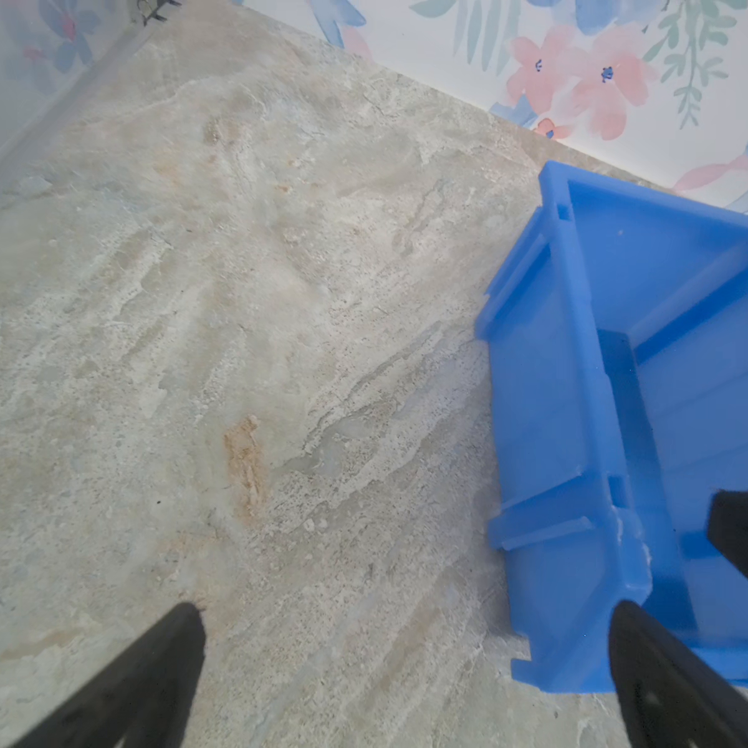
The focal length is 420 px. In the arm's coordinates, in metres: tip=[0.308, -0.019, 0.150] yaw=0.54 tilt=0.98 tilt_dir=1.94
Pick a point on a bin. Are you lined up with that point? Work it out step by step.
Bin: at (545, 402)
Where the gripper would land if lowered straight down: (341, 618)
Offset right in the picture ≈ 0.089 m
Offset up in the picture ≈ 0.091 m
Picture right, in the arm's axes = (cos(yaw), sin(yaw)) = (cos(0.54), sin(0.54)) = (0.858, 0.514)
Picture up, in the arm's axes = (-sin(yaw), cos(yaw)) = (-0.514, 0.858)
Move = offset right * picture right + offset up * picture up = 0.089 * (0.858, 0.514) + 0.091 * (-0.514, 0.858) = (0.030, 0.124) m
Target = tip + move = (0.308, -0.019) + (0.030, 0.124) = (0.338, 0.105) m
Distance to move = sqrt(0.030^2 + 0.124^2) = 0.128 m
Lined up (within 0.02 m)? 0.128 >= 0.02, so no
